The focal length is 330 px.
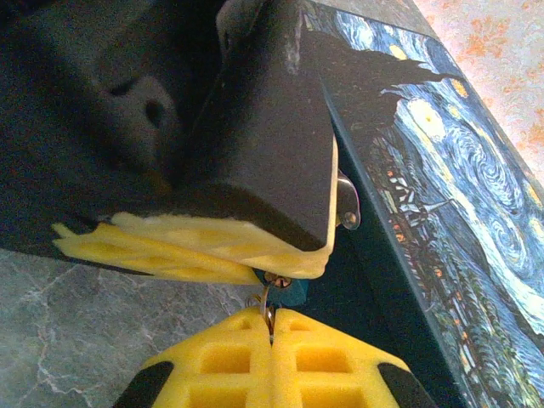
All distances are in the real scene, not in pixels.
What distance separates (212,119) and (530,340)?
0.441ft

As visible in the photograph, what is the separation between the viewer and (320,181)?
0.205 feet

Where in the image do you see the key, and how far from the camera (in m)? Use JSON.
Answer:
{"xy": [269, 310], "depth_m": 0.088}

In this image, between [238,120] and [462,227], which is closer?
[238,120]

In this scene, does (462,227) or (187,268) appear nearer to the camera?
(187,268)

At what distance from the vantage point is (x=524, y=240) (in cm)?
14.6

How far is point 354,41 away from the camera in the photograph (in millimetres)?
145

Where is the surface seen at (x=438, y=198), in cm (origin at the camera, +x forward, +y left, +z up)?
(12.5, -6.1, 0.1)

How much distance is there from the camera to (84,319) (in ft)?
0.38

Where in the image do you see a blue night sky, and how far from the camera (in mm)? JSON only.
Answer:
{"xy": [450, 178], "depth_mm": 136}

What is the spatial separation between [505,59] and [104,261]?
517mm

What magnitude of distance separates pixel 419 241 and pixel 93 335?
116 mm

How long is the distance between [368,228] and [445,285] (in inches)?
1.19

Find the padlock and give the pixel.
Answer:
(295, 293)

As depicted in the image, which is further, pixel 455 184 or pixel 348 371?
pixel 455 184

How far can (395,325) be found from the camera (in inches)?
4.03

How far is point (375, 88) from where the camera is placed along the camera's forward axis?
13.6cm

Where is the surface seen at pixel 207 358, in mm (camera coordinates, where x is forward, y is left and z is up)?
(72, 15, -34)

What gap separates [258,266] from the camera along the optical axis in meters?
0.07

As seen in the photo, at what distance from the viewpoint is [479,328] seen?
10.4cm
